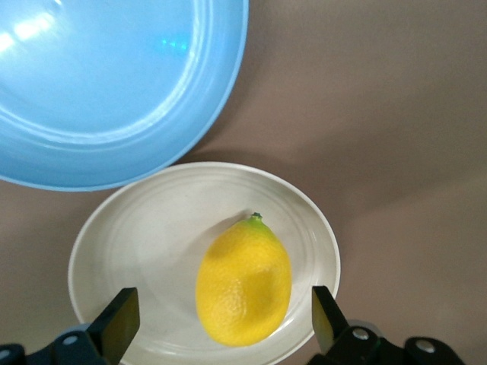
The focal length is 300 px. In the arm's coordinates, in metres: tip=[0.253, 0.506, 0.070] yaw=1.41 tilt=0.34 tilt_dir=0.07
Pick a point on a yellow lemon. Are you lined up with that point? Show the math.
Yellow lemon: at (245, 283)
Going straight down, the gripper lands at: (223, 245)
Error right in the picture ≈ 0.012 m
Error up in the picture ≈ -0.013 m
Picture right, in the arm's axes = (cos(yaw), sin(yaw)) = (cos(1.41), sin(1.41)) = (0.160, 0.987)
Picture up, in the arm's axes = (-sin(yaw), cos(yaw)) = (-0.987, 0.160)
Move = error right × picture right + error up × picture up = 0.012 × (0.160, 0.987) + (-0.013) × (-0.987, 0.160) = (0.015, 0.010) m
Goal = tip + move = (0.253, 0.506) + (0.015, 0.010) = (0.268, 0.516) m
Length of the move = √(0.015² + 0.010²) = 0.018 m
Lined up (within 0.02 m)? 0.018 < 0.02, so yes
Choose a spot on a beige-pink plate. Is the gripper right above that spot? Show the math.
Beige-pink plate: at (99, 236)
Going straight down, the gripper lands at: (223, 245)
Error right in the picture ≈ -0.087 m
Error up in the picture ≈ 0.004 m
Picture right, in the arm's axes = (cos(yaw), sin(yaw)) = (cos(1.41), sin(1.41)) = (0.160, 0.987)
Picture up, in the arm's axes = (-sin(yaw), cos(yaw)) = (-0.987, 0.160)
Move = error right × picture right + error up × picture up = -0.087 × (0.160, 0.987) + 0.004 × (-0.987, 0.160) = (-0.018, -0.085) m
Goal = tip + move = (0.253, 0.506) + (-0.018, -0.085) = (0.235, 0.421) m
Length of the move = √((-0.018)² + (-0.085)²) = 0.087 m
Lined up (within 0.02 m)? 0.087 ≥ 0.02, so no
